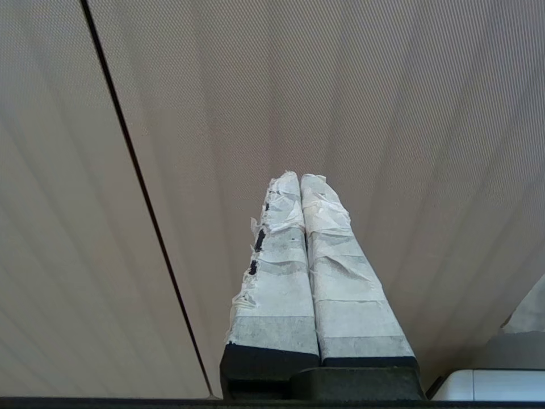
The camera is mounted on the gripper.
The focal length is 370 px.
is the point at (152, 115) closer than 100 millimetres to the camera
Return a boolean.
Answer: False
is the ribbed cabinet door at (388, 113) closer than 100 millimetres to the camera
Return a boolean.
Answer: False
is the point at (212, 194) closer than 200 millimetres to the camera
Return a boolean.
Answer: False
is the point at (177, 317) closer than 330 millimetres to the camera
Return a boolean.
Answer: False
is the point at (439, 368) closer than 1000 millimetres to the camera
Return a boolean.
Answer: True
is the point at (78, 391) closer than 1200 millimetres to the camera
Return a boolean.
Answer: True
